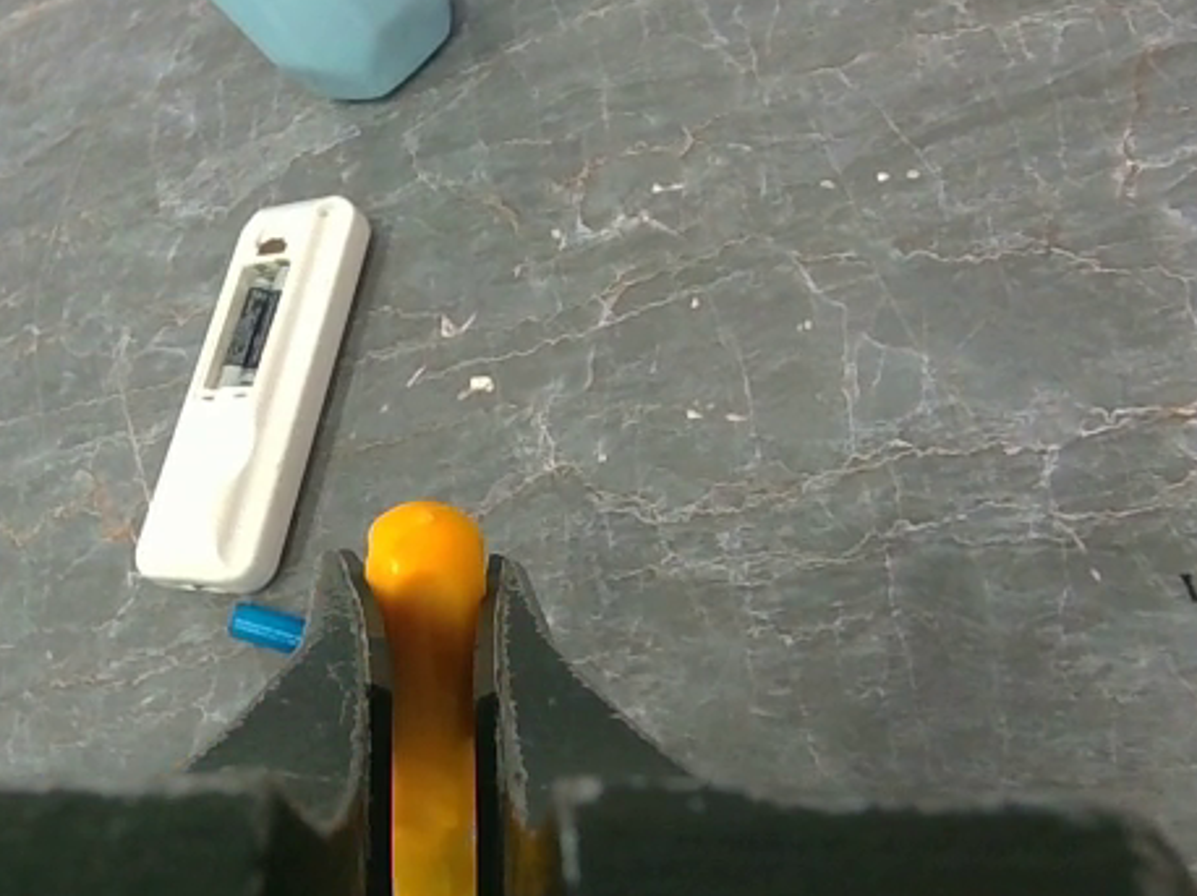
If image x increased to the left instead, would the x of the slim orange round-tipped cylinder at column 424, row 557 minus the x of the white remote at column 223, row 505 be positive or negative? -> negative
A box must be placed so both the slim orange round-tipped cylinder at column 424, row 557 and the white remote at column 223, row 505 are to its left in the image. Which one should it sit just beside, the white remote at column 223, row 505 or the slim orange round-tipped cylinder at column 424, row 557? -> the slim orange round-tipped cylinder
Pulled directly away from the camera, would the slim orange round-tipped cylinder at column 424, row 557 lead the way ahead of the white remote at column 223, row 505? -> no
Rebuilding this photo as paper cutout layers, should the slim orange round-tipped cylinder at column 424, row 557 be placed in front of the white remote at column 223, row 505? -> yes
